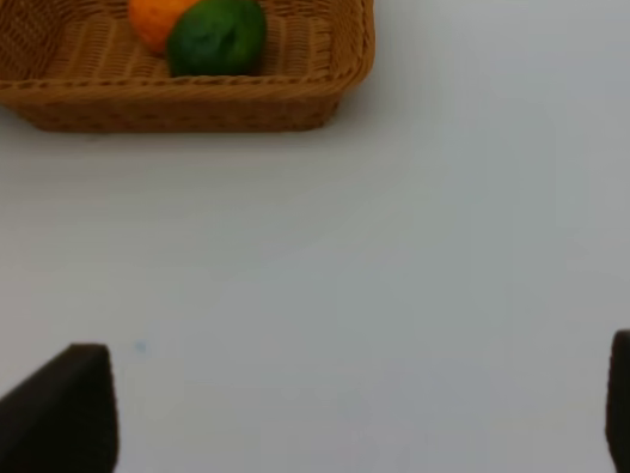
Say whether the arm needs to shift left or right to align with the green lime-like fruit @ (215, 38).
left
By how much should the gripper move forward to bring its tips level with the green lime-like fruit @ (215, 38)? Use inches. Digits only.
16.8
